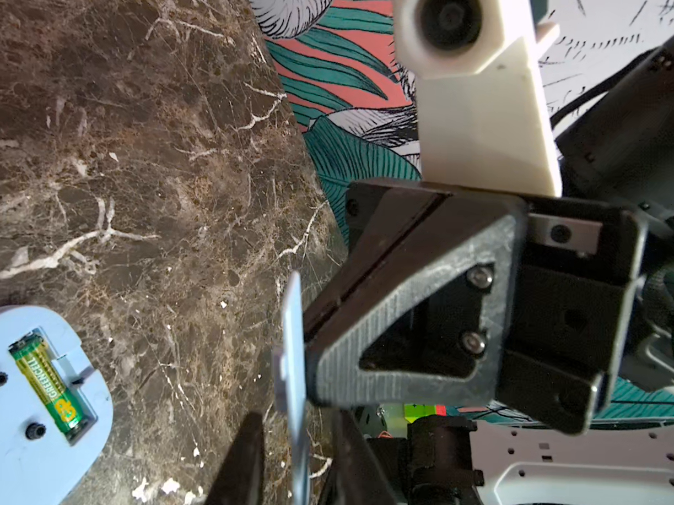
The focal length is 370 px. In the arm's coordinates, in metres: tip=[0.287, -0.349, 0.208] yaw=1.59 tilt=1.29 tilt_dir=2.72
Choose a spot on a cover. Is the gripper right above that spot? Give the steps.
Cover: pixel (295, 356)
Where the gripper would land: (16, 454)
Offset right in the image ≈ -0.017 m, after correcting for the viewing angle (in raw pixels, the point is right of the landing spot)
Offset up in the image ≈ 0.011 m
Image right, in the arm's axes = (cos(yaw), sin(yaw)) = (cos(1.59), sin(1.59)) = (-0.019, 1.000)
Image up, in the arm's axes = (-sin(yaw), cos(yaw)) = (-1.000, -0.019)
Move = offset right * image right + offset up * image up = -0.017 * (-0.019, 1.000) + 0.011 * (-1.000, -0.019) = (-0.011, -0.017) m
New position = tip + move = (0.287, -0.349) + (-0.011, -0.017) = (0.276, -0.366) m
Distance to move = sqrt((-0.011)^2 + (-0.017)^2) = 0.02025 m
Lined up (within 0.02 m)? 0.02025 >= 0.02, so no
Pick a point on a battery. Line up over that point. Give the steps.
Battery: pixel (50, 385)
Where the gripper would land: (16, 454)
Offset right in the image ≈ 0.006 m
Offset up in the image ≈ 0.029 m
Image right, in the arm's axes = (cos(yaw), sin(yaw)) = (cos(1.59), sin(1.59)) = (-0.019, 1.000)
Image up, in the arm's axes = (-sin(yaw), cos(yaw)) = (-1.000, -0.019)
Move = offset right * image right + offset up * image up = 0.006 * (-0.019, 1.000) + 0.029 * (-1.000, -0.019) = (-0.029, 0.005) m
New position = tip + move = (0.287, -0.349) + (-0.029, 0.005) = (0.258, -0.344) m
Distance to move = sqrt((-0.029)^2 + 0.005^2) = 0.029 m
Lined up before the move (within 0.02 m)? 0.029 >= 0.02, so no
